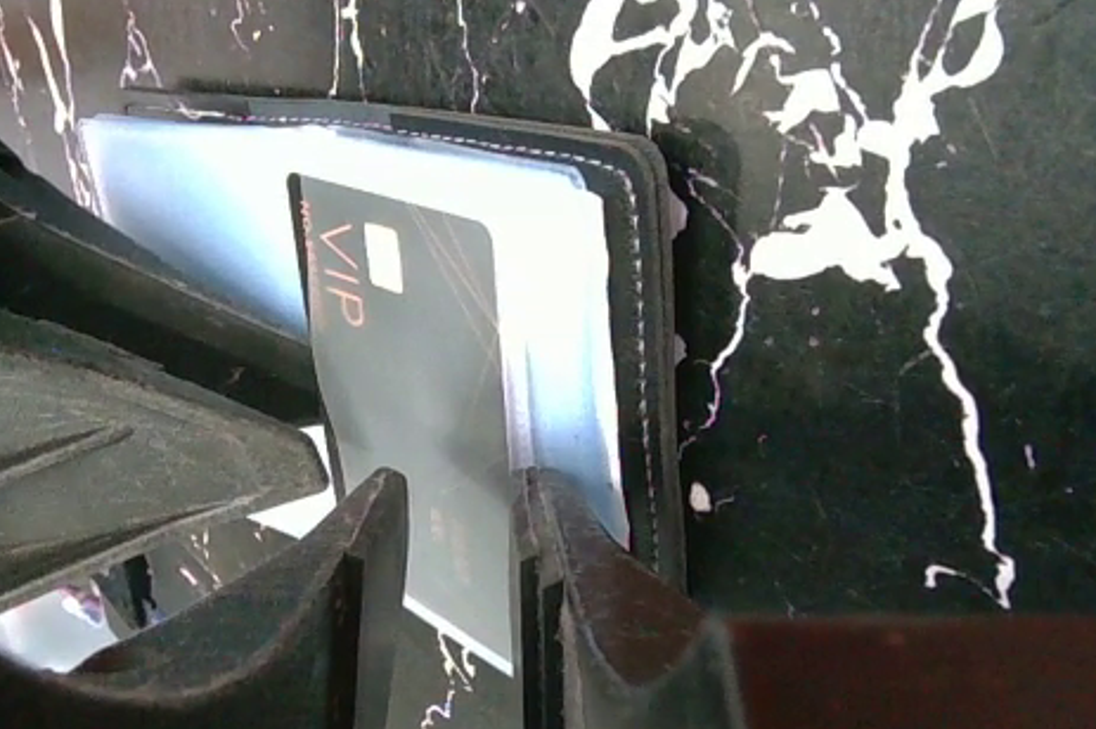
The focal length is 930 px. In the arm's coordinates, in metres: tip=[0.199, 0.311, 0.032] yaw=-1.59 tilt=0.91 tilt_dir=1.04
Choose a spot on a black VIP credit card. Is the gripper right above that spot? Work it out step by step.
Black VIP credit card: pixel (398, 275)
Where the gripper would land: (489, 469)
Error right in the image ≈ -0.020 m
Error up in the image ≈ 0.029 m
Image right, in the arm's axes = (cos(yaw), sin(yaw)) = (cos(-1.59), sin(-1.59)) = (-0.019, -1.000)
Image up, in the arm's axes = (-sin(yaw), cos(yaw)) = (1.000, -0.019)
Move = error right × image right + error up × image up = -0.020 × (-0.019, -1.000) + 0.029 × (1.000, -0.019) = (0.029, 0.019) m
New position = tip + move = (0.199, 0.311) + (0.029, 0.019) = (0.228, 0.330) m
Length of the move = √(0.029² + 0.019²) = 0.035 m
Lined up (within 0.02 m)? 0.035 ≥ 0.02, so no
